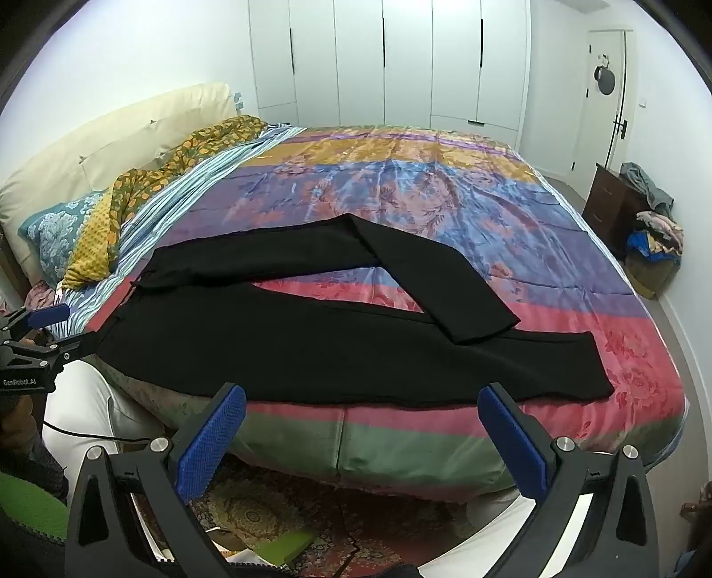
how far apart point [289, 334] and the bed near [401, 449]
21.3 centimeters
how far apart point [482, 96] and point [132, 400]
266.7 centimeters
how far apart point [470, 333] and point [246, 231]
53.8 centimeters
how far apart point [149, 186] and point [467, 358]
114.4 centimeters
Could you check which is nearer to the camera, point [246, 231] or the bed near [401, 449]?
The bed near [401, 449]
